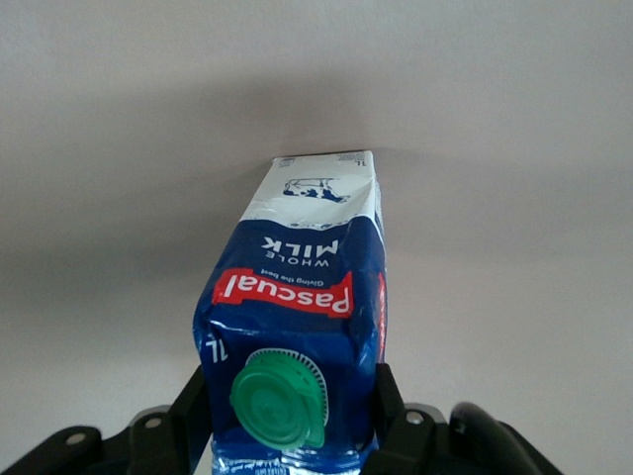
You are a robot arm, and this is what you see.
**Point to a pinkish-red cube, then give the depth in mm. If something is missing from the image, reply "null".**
null

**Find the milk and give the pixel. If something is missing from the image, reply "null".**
(298, 327)

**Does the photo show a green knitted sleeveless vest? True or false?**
false

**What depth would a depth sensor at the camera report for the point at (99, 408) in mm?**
approximately 429 mm

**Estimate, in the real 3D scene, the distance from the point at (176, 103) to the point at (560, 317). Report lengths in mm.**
approximately 378 mm

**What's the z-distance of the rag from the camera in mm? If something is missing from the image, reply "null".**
null

